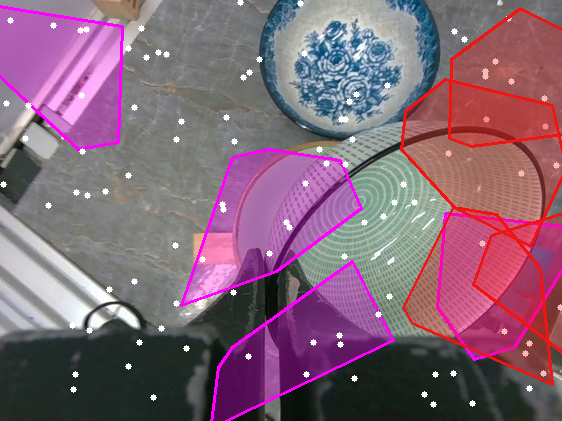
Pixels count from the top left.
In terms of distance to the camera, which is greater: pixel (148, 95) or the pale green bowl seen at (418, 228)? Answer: Pixel (148, 95).
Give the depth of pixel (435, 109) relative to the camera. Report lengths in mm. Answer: 302 millimeters.
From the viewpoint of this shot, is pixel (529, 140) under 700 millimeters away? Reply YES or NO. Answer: YES.
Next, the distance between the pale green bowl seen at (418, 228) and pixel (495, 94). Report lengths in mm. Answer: 194 millimeters.
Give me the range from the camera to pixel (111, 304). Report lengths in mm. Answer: 310 millimeters.
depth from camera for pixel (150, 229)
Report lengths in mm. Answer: 313 millimeters.
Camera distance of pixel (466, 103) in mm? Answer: 300 millimeters.
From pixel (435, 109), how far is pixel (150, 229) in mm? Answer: 251 millimeters.
